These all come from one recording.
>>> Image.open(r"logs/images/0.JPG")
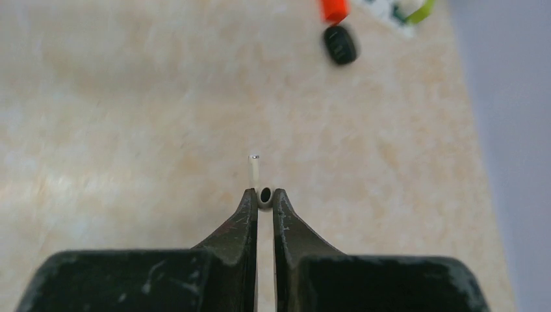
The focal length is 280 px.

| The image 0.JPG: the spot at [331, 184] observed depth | 0.34 metres |
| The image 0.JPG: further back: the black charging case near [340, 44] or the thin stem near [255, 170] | The black charging case |
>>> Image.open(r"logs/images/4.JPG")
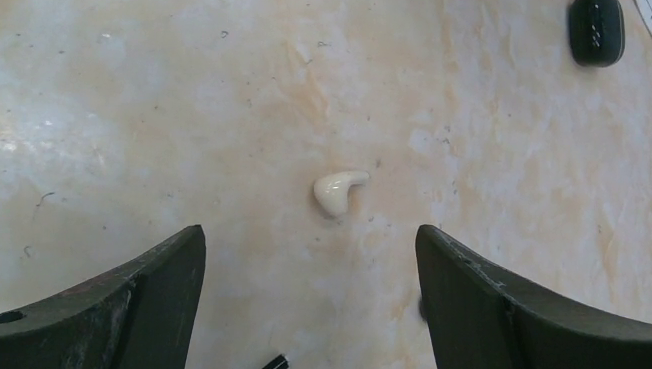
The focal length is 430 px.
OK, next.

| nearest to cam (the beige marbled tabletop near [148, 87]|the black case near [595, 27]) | The beige marbled tabletop |
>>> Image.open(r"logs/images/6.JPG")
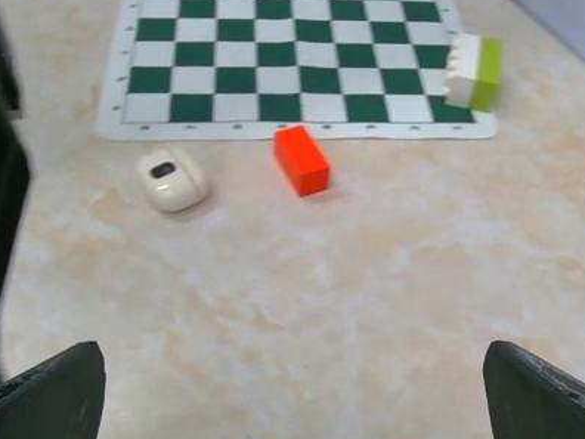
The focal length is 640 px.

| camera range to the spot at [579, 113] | 0.57 metres |
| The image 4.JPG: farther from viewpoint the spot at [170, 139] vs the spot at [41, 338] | The spot at [170, 139] |
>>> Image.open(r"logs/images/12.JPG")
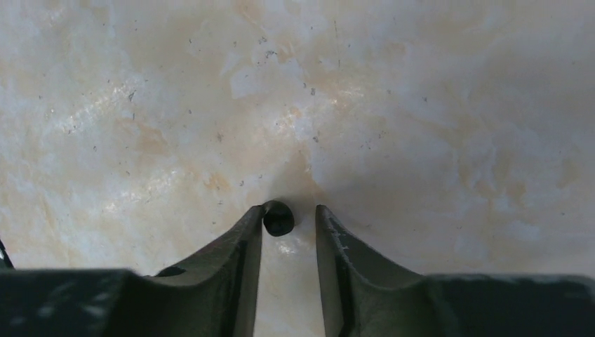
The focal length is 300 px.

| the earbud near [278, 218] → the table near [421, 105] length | 0.08 metres |
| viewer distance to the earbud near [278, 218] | 0.15 metres |
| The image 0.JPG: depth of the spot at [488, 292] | 0.46 metres |
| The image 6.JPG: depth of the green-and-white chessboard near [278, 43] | 0.61 metres |
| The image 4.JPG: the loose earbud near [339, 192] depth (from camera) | 0.19 metres |
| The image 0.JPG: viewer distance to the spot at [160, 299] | 0.03 metres |
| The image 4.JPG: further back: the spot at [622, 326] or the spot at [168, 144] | The spot at [168, 144] |
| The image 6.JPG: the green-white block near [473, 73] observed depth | 0.55 metres |
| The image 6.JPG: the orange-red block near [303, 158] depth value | 0.48 metres |
